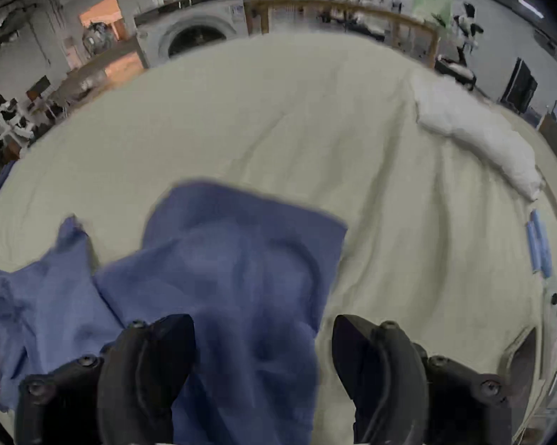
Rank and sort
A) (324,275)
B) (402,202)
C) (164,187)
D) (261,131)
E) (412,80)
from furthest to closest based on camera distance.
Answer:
(412,80) > (261,131) > (164,187) > (402,202) > (324,275)

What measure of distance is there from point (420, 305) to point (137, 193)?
0.266 meters

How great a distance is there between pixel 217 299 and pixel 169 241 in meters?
0.078

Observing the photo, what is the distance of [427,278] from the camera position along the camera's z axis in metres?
0.120

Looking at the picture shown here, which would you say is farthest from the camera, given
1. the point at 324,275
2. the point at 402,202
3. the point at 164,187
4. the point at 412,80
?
the point at 412,80

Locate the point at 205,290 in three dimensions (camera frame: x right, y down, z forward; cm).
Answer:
(-6.2, 5.9, 16.0)

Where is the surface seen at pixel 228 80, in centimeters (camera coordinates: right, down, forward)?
(-8.0, -24.0, 27.7)

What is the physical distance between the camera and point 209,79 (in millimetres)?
288

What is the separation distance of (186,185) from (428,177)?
0.777 feet

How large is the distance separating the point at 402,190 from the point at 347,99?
155 millimetres

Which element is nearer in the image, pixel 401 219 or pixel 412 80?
pixel 401 219

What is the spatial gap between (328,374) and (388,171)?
17.0cm

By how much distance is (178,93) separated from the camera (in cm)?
27.2

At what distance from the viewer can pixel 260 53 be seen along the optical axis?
35.3 centimetres

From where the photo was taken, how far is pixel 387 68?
313 millimetres

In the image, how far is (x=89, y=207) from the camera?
168 mm

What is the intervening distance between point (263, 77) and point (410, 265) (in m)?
0.327

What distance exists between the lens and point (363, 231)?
14.0cm

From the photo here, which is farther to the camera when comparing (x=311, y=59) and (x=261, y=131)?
(x=311, y=59)

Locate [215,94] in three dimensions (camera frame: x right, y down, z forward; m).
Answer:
(-0.091, -0.193, 0.252)

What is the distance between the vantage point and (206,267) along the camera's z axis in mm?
169

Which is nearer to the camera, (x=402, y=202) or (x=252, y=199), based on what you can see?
(x=402, y=202)

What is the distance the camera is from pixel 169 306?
0.154 meters
